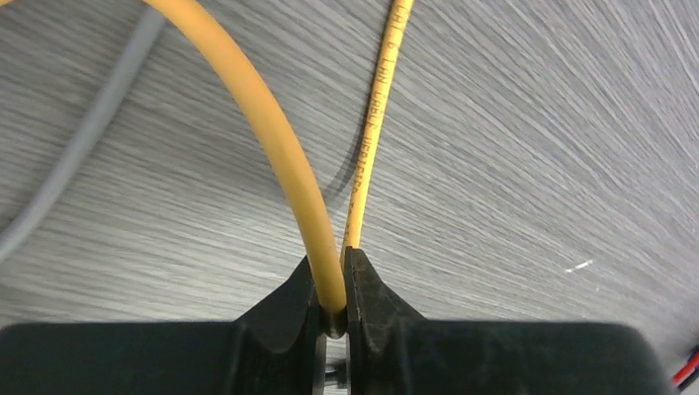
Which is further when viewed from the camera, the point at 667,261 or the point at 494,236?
the point at 667,261

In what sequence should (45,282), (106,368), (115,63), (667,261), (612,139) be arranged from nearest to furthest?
1. (106,368)
2. (115,63)
3. (45,282)
4. (612,139)
5. (667,261)

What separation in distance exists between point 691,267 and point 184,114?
396 millimetres

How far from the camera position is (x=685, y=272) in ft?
1.130

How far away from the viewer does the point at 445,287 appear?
229mm

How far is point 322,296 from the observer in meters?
0.101

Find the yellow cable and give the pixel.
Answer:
(313, 229)

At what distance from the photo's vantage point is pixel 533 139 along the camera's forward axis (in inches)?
7.84

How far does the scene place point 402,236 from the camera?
0.197m

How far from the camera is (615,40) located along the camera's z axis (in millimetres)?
189

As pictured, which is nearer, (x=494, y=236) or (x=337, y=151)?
(x=337, y=151)

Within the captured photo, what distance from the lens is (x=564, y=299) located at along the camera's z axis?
28.8 centimetres

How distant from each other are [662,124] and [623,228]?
7.1 centimetres

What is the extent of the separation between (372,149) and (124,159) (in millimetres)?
85

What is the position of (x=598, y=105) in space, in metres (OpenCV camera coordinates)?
(0.119, -0.044, 0.205)

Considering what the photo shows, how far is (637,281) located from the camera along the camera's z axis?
0.318 m

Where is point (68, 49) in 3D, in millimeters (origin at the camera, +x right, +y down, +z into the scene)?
(-75, -40, 112)

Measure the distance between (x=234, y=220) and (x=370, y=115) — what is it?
0.208ft
